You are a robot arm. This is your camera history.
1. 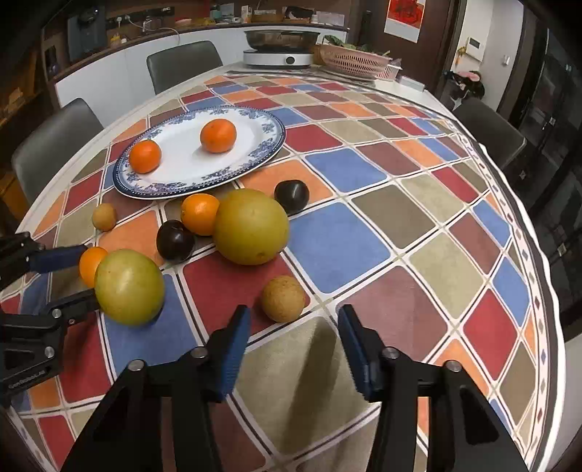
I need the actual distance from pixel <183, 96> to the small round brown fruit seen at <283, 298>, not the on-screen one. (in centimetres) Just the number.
52.1

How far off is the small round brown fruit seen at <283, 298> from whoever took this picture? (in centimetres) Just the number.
11.7

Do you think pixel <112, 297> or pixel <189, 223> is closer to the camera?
pixel <112, 297>

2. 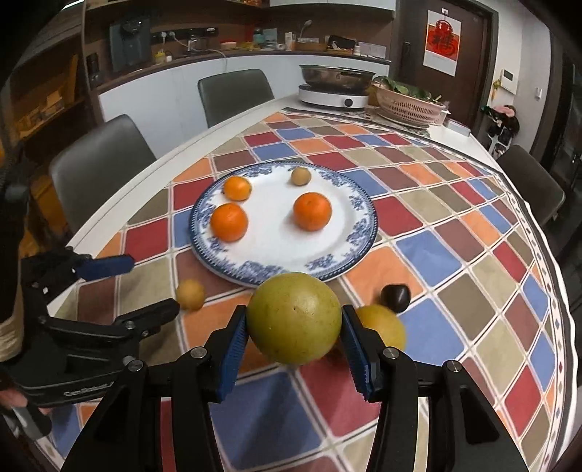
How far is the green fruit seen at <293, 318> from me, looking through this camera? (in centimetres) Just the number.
9.0

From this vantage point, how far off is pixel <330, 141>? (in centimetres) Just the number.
41.7

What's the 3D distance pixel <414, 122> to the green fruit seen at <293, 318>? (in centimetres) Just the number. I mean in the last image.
70.6

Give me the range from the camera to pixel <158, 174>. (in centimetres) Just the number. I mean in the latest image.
34.4

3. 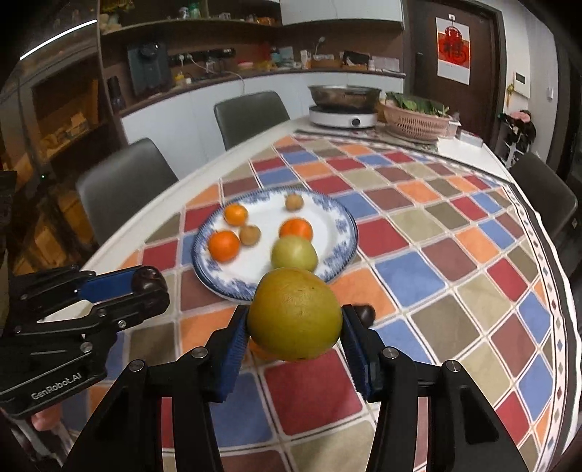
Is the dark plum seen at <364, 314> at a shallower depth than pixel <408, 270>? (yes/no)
yes

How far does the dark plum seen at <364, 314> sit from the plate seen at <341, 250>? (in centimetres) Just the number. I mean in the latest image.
9.0

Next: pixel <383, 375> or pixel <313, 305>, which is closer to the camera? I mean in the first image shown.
pixel <383, 375>

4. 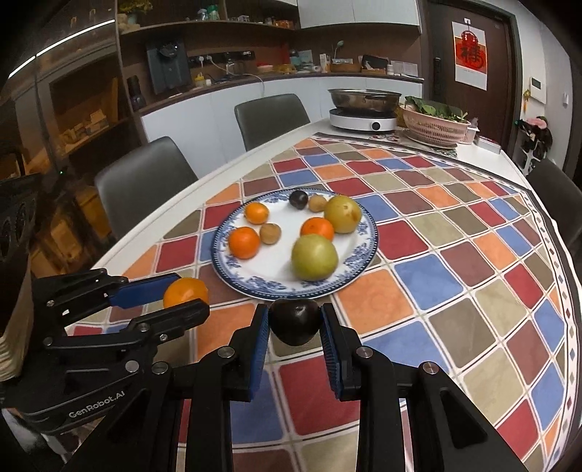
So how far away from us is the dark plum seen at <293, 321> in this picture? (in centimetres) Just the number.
10.8

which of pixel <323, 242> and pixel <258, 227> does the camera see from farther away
pixel <258, 227>

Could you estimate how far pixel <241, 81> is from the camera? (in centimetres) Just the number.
96.5

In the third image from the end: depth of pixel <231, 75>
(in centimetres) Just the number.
66.7

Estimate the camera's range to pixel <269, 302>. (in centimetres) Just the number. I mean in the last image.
22.3

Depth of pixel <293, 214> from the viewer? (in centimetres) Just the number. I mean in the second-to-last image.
32.6

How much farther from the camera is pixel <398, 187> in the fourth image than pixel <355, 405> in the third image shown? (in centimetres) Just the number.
22.5

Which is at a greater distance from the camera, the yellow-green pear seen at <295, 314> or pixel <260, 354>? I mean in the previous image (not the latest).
pixel <260, 354>

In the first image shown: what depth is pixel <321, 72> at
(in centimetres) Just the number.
55.2

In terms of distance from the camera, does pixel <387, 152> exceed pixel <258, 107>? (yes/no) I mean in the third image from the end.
no

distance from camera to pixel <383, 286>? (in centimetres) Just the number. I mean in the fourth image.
22.4

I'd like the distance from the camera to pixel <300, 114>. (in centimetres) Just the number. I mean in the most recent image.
89.9

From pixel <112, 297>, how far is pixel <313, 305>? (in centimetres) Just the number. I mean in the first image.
12.1

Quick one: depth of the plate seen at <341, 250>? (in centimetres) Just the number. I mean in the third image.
25.6

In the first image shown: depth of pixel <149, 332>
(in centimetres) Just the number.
11.7

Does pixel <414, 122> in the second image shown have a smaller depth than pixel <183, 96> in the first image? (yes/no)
no

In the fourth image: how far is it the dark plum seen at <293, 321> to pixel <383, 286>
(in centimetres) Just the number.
15.1

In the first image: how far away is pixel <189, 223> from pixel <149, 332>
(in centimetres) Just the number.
7.9

